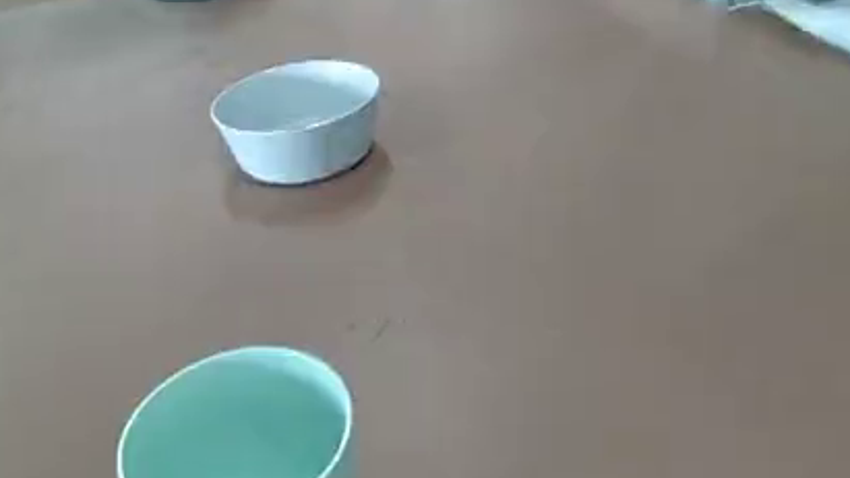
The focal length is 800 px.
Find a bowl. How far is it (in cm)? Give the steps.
Pixel: (278, 104)
Endpoints: (216, 122), (373, 122)
Apparent size = 373 − 216 = 157 px
Real size ≈ 11.1 cm
Distance from the camera = focal length × real size / apparent size = 800 × 11.1 / 157 = 56.6 cm
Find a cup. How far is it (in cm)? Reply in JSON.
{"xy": [236, 452], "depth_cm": 30.8}
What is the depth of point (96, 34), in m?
0.904
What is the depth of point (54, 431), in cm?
39.0
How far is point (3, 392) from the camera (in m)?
0.419
